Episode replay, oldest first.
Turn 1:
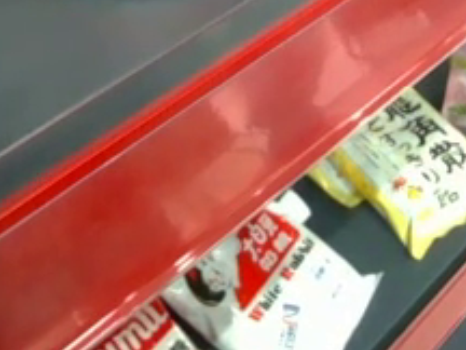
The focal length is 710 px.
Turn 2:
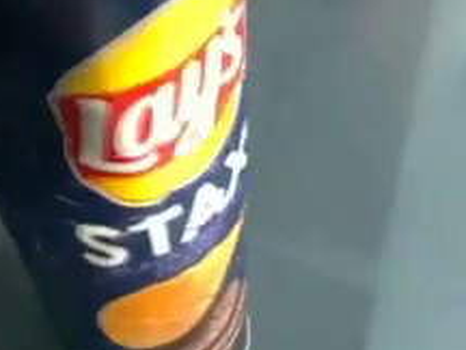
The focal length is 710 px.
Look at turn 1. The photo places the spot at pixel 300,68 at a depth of 18.8 cm.
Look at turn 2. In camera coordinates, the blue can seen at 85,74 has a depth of 11.4 cm.
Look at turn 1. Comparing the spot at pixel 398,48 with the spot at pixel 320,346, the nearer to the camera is the spot at pixel 398,48.
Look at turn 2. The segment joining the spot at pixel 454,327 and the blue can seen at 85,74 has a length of 21.0 cm.
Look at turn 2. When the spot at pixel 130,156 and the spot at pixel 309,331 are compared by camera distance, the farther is the spot at pixel 309,331.
